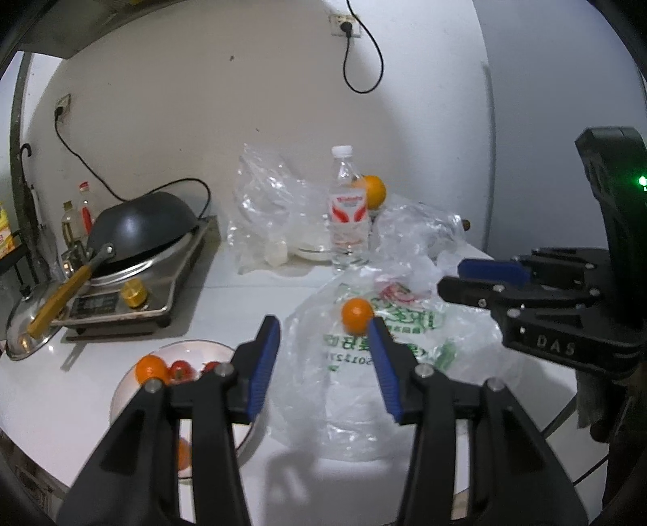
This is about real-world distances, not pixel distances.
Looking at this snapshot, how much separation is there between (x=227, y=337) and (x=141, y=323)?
0.519 feet

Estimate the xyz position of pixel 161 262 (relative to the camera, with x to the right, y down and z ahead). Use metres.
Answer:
(-0.280, 0.002, 0.368)

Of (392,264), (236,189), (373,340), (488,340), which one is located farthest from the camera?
(236,189)

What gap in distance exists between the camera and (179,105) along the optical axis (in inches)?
19.96

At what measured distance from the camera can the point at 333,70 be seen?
54.6cm

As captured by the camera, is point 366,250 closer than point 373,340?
No

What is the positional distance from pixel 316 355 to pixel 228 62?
0.734 m

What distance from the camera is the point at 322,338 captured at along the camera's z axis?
11.68 inches

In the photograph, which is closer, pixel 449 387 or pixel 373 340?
pixel 449 387

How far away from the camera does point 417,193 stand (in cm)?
74.6

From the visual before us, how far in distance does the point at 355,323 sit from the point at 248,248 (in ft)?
0.899

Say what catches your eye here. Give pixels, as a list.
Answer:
- plate (121, 389)
- pot lid (24, 320)

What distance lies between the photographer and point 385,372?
0.272ft

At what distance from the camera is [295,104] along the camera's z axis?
576mm

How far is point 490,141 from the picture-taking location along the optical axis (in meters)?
0.703

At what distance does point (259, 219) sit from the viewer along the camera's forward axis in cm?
40.2

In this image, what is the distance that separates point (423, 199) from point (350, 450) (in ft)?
2.510

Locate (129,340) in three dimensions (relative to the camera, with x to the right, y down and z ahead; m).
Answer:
(-0.314, 0.128, 0.300)
